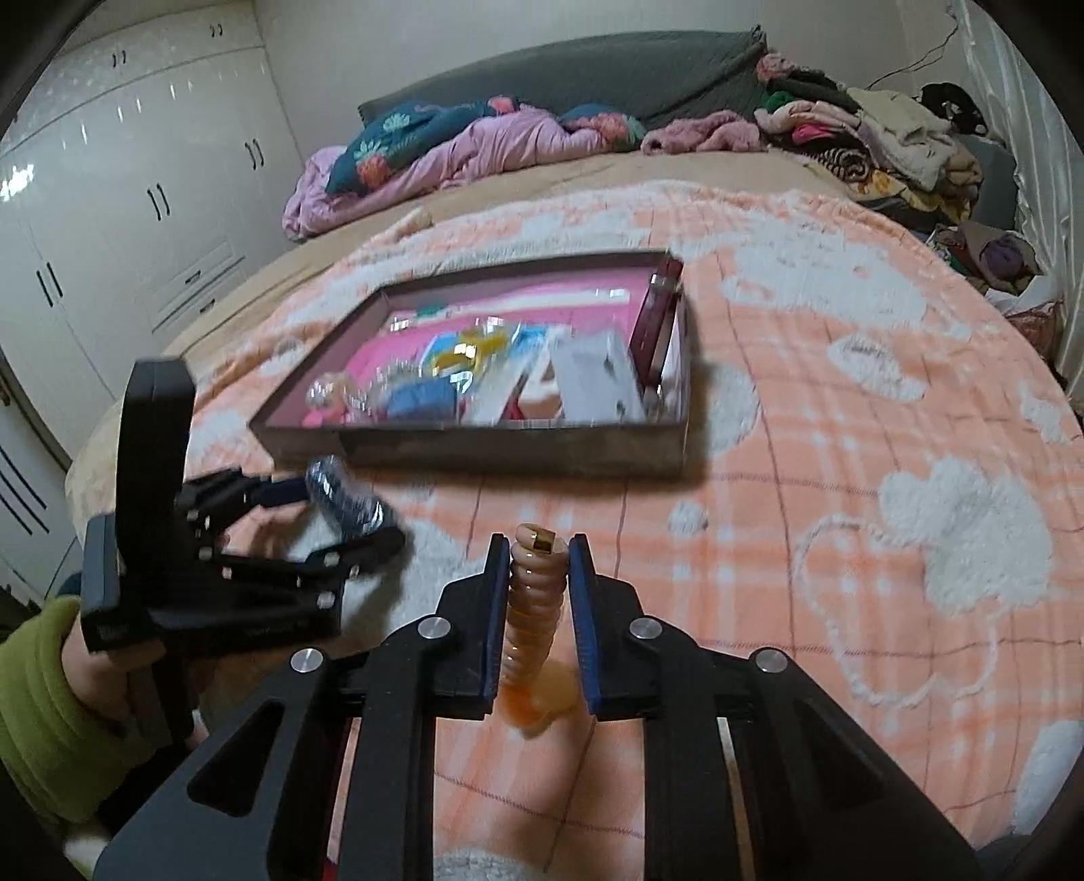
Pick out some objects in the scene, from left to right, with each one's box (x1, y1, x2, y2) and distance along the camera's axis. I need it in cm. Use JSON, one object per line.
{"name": "open cardboard box", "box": [249, 250, 691, 476], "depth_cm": 20.7}
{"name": "pink blanket", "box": [283, 106, 612, 241], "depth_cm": 117.5}
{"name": "orange plastic object", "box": [497, 524, 579, 731], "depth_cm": 12.7}
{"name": "pink blanket", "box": [641, 110, 764, 155], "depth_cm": 99.7}

